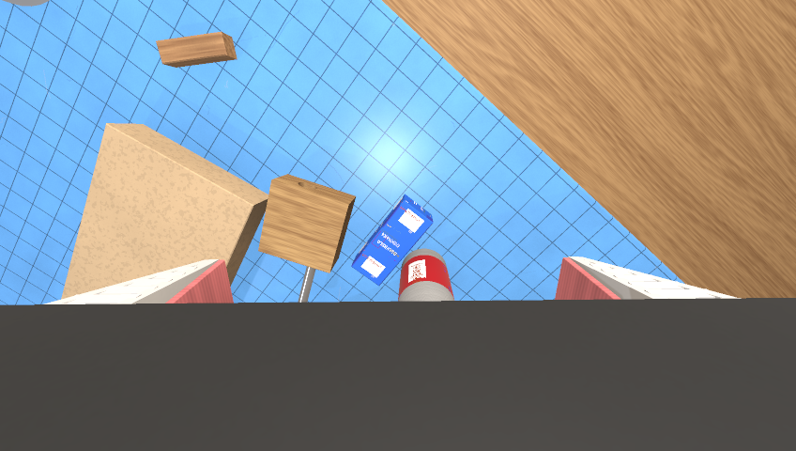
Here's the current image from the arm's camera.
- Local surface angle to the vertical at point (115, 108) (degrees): 90°
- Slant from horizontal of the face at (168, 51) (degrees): 0°
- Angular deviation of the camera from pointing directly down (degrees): 18°
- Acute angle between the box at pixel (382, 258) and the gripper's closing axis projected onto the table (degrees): 52°
